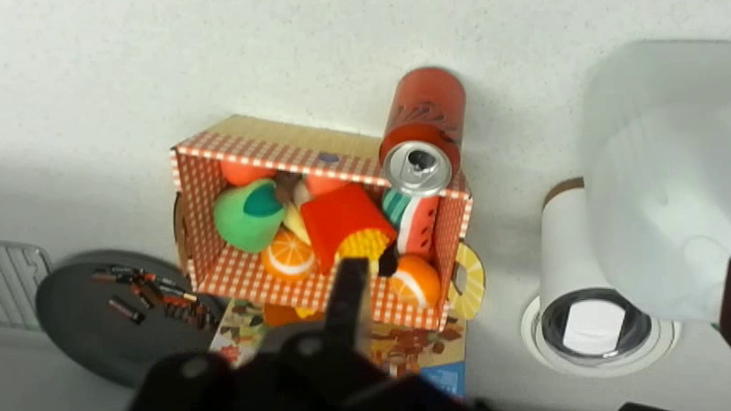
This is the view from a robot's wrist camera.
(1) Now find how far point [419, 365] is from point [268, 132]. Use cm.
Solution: 30.5
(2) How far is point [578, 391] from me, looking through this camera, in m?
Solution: 0.847
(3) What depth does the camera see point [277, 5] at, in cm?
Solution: 59.0
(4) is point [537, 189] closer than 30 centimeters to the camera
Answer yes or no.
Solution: No.
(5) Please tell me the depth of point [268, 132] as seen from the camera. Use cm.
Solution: 63.6
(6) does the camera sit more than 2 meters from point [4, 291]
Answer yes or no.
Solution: No.
